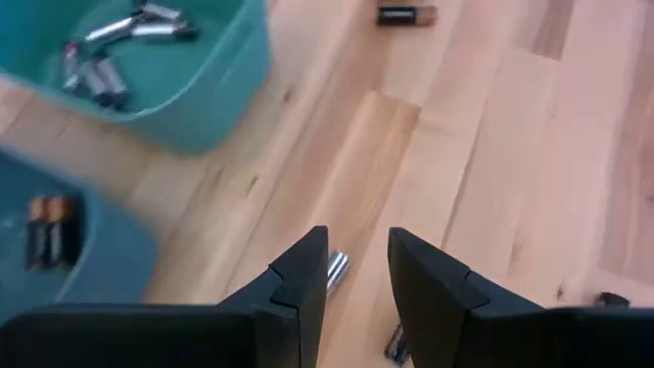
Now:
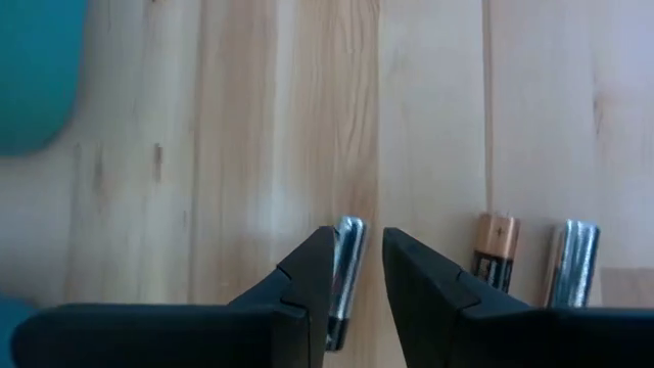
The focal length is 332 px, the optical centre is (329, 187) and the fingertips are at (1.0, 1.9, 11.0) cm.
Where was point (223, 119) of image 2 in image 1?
[297, 176]
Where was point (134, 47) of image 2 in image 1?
[267, 121]
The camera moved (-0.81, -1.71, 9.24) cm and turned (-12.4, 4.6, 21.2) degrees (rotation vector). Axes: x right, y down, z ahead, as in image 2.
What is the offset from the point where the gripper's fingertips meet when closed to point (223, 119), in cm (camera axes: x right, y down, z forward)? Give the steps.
In image 1: (297, 176)
Lens distortion: small
With the camera's turn undone = (297, 176) rotated by (12.4, -4.6, -21.2) degrees = (254, 122)
Parallax in x = 254 - 223 = 31 px
Pixels from centre = 254 - 329 = -75 px
Depth = (focal length × move right - pixels from centre × move ahead) / parallax = (332 × (-0.81) - (-75) × 9.24) / 31 = (-268.92 - (-693)) / 31 = 424.08 / 31 = 13.7 cm
Right of the camera = (x - centre x) × depth / focal length = (223 - 329) × 13.7 / 332 = -4.4 cm
Down from the camera = (y - centre y) × depth / focal length = (119 - 187) × 13.7 / 332 = -2.8 cm
From the fingertips = (right, down, depth) - fingertips = (-4.4, -2.8, 13.7) - (1.0, 1.9, 11.0) = (-5.4, -4.7, 2.7) cm
Between the fingers? no
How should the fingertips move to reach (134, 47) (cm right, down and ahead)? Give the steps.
In image 1: (267, 121)
Lens distortion: small
With the camera's turn undone = (267, 121) rotated by (12.4, -4.6, -21.2) degrees = (199, 76)
Parallax in x = 199 - 134 = 65 px
Pixels from centre = 199 - 329 = -130 px
Depth = (focal length × move right - pixels from centre × move ahead) / parallax = (332 × (-0.81) - (-130) × 9.24) / 65 = (-268.92 - (-1201.2)) / 65 = 932.28 / 65 = 14.3 cm
Right of the camera = (x - centre x) × depth / focal length = (134 - 329) × 14.3 / 332 = -8.4 cm
Down from the camera = (y - centre y) × depth / focal length = (47 - 187) × 14.3 / 332 = -6.0 cm
From the fingertips = (right, down, depth) - fingertips = (-8.4, -6.0, 14.3) - (1.0, 1.9, 11.0) = (-9.4, -7.9, 3.3) cm
Between the fingers? no
